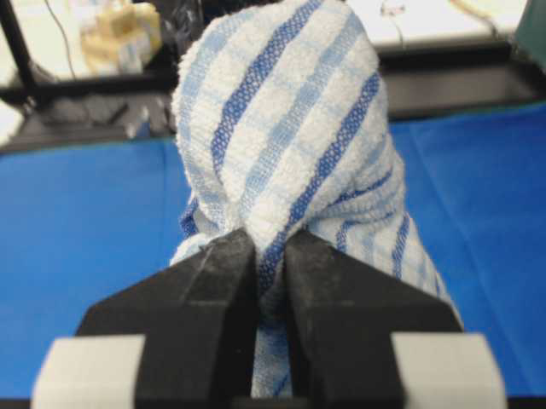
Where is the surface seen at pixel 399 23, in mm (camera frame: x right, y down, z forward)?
(229, -335, 977)

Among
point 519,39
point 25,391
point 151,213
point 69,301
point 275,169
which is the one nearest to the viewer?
point 275,169

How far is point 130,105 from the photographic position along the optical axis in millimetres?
746

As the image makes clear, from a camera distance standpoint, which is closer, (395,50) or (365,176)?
(365,176)

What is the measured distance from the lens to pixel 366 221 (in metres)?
0.155

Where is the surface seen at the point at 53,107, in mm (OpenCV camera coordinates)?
(-295, -144, 756)

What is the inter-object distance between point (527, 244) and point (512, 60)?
38.5 cm

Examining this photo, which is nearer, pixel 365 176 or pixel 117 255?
pixel 365 176

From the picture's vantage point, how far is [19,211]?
57.6 centimetres

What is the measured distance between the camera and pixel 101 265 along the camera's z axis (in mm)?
508

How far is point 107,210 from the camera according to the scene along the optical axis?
56.9 centimetres

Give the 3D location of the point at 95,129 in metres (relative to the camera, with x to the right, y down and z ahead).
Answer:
(-0.221, -0.107, 0.702)

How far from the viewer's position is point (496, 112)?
0.647 meters

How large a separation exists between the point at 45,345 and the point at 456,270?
34.6 centimetres

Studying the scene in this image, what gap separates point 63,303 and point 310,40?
0.403 m

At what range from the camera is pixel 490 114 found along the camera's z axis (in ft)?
2.117

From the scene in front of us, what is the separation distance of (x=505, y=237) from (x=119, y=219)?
36.8 centimetres

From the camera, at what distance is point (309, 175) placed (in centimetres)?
13.4

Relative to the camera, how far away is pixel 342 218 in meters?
0.152

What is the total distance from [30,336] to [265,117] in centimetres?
38.9

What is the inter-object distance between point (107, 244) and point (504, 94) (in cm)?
51.7

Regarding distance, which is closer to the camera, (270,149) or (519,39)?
(270,149)

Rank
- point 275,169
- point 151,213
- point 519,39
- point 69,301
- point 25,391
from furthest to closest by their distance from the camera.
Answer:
point 519,39 → point 151,213 → point 69,301 → point 25,391 → point 275,169
